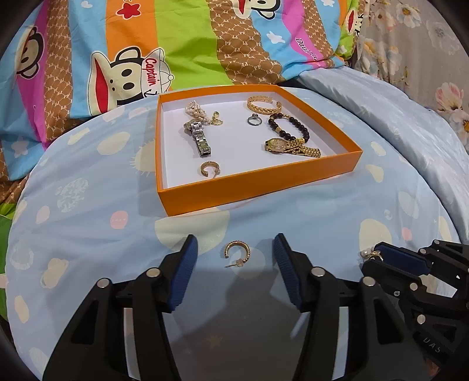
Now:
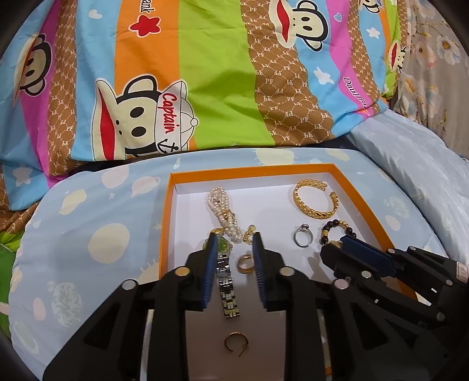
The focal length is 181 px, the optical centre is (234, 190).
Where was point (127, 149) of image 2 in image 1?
[118, 101]
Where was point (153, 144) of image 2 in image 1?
[140, 93]
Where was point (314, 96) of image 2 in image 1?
[266, 52]
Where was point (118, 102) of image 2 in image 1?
[111, 66]
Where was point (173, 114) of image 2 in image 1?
[154, 73]
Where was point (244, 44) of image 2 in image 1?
[207, 18]
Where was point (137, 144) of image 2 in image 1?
[127, 95]
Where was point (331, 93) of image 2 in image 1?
[282, 49]
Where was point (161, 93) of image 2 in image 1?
[144, 59]
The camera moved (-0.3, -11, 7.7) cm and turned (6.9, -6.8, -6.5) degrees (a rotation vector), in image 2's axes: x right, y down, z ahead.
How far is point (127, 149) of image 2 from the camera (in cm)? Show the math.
In image 1: (118, 101)
Lens distortion: too large to triangulate
Depth by eye ≈ 28.1 cm
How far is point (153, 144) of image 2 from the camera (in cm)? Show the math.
In image 1: (140, 93)
Lens distortion: too large to triangulate
Depth by eye ≈ 28.2 cm
